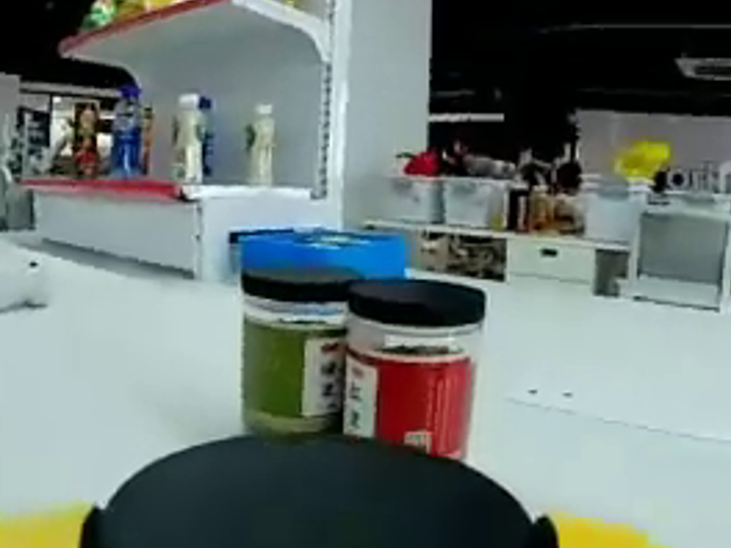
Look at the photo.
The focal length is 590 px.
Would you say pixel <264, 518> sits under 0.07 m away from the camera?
No
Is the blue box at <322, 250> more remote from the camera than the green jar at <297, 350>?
Yes
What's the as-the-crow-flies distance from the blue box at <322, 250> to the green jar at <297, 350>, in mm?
540
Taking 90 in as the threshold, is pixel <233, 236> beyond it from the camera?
No
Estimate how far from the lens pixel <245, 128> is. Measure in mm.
1305
